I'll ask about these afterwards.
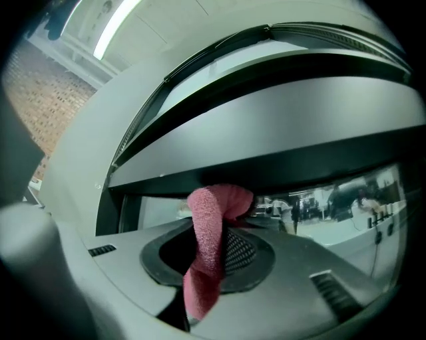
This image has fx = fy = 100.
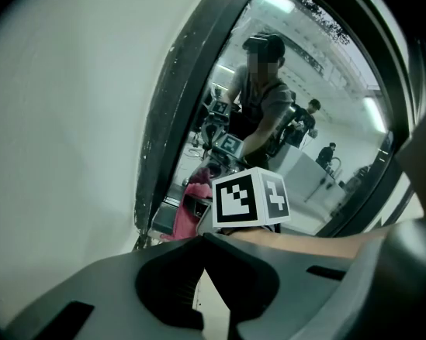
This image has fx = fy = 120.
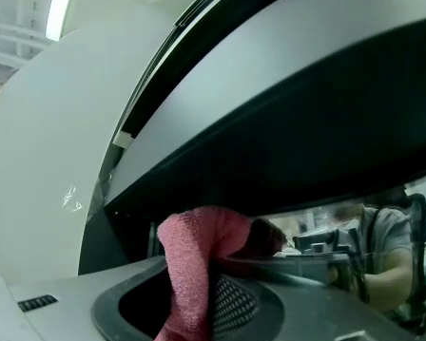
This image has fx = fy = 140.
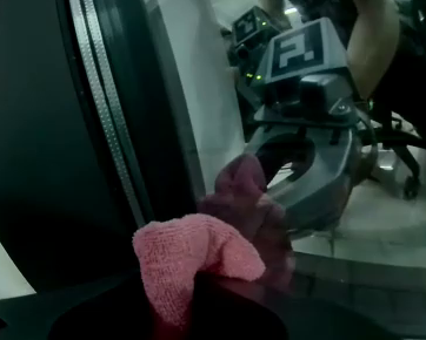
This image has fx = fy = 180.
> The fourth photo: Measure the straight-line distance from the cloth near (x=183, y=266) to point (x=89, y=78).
I'd say 5.5in.
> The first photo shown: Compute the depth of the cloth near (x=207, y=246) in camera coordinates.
I'd say 2.9in.
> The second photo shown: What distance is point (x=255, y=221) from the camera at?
4.8in or so.
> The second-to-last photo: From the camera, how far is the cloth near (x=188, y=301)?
It's roughly 2.6in from the lens.
